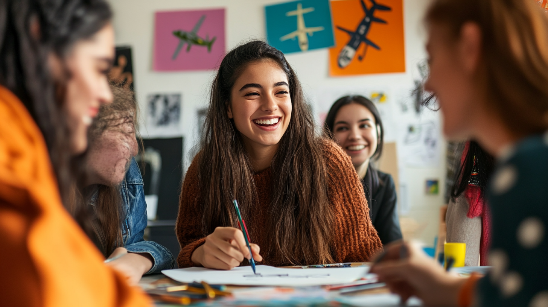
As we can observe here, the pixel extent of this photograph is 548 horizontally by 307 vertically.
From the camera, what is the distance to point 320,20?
2.64 metres

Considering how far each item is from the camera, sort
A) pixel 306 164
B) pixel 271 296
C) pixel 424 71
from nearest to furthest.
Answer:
pixel 271 296, pixel 306 164, pixel 424 71

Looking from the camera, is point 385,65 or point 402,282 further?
point 385,65

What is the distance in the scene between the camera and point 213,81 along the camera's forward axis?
143 centimetres

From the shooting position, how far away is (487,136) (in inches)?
19.3

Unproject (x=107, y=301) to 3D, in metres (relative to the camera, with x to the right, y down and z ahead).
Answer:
(-0.16, 0.15, 0.43)

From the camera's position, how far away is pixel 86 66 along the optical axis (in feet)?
1.68

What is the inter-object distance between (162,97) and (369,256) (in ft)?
6.38

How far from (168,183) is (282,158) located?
1.48 meters

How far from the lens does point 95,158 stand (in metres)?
1.03

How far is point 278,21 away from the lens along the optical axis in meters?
2.67

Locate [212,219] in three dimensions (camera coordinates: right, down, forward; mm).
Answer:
(-170, 183, 1195)

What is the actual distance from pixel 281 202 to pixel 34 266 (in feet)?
2.80

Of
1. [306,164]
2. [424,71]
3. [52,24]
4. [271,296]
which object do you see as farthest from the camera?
[424,71]

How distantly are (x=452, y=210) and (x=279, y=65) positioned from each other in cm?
68

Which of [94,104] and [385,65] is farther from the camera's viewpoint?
[385,65]

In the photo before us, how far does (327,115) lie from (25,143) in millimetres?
1728

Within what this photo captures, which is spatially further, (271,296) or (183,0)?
(183,0)

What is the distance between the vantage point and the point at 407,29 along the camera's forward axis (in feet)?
8.65

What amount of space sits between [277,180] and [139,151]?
1622 millimetres

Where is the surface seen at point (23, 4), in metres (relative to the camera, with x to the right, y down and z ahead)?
(-0.28, -0.17, 0.48)

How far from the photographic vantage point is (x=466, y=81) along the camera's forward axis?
502 mm

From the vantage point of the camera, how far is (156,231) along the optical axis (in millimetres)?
2355
